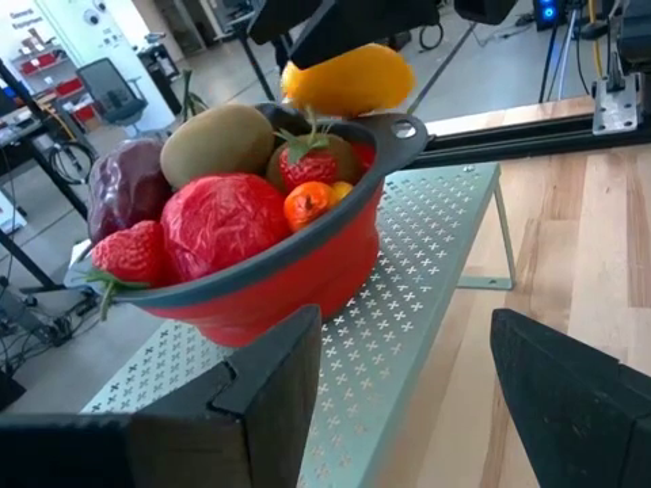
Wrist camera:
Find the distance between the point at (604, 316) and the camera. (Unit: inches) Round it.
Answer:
Roughly 14 inches.
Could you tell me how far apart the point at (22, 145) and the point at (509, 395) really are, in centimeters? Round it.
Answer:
334 centimeters or so.
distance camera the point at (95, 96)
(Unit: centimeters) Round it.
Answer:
Depth: 476 centimeters.
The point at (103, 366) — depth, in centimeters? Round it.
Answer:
The camera is 227 centimeters from the point at (103, 366).
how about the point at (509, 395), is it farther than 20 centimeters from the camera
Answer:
No.
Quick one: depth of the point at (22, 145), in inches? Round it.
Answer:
110 inches, roughly.
